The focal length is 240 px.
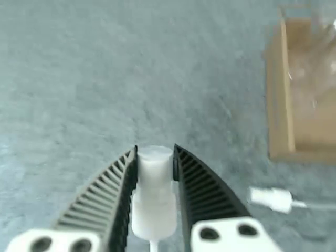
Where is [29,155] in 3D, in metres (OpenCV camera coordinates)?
(-0.185, 0.037, 0.319)

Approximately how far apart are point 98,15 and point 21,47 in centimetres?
13.8

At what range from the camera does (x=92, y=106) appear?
0.343 meters

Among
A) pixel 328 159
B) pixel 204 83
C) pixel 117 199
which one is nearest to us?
pixel 117 199

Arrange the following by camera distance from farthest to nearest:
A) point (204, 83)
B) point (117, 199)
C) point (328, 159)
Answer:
point (204, 83) → point (328, 159) → point (117, 199)

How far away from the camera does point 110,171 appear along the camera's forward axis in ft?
0.360

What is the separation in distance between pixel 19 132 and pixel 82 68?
5.07 inches

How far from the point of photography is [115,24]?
0.404 m

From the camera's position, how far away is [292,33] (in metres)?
0.323

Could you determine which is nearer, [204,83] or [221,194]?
[221,194]

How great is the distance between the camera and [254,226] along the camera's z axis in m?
0.077

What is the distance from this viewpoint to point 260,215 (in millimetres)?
280

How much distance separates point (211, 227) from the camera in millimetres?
76

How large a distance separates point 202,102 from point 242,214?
0.263 m

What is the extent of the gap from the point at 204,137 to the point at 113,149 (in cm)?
12.3

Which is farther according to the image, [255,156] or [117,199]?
[255,156]

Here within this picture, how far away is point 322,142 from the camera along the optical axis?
31.5cm

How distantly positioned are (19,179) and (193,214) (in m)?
0.298

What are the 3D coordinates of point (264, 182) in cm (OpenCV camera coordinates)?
(12.1, 6.7, 29.4)

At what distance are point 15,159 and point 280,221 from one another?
0.343 m

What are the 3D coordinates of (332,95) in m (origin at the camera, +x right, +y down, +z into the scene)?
(0.232, -0.045, 0.334)

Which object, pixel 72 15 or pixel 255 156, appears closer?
pixel 255 156

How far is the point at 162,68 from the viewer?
14.35 inches
